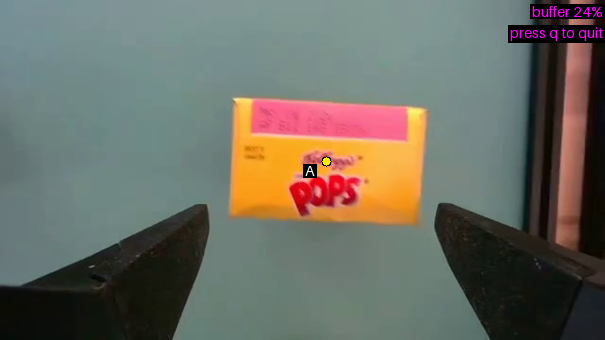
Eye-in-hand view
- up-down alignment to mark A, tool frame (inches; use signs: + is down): -0.8
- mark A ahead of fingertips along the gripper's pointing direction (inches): 0.5
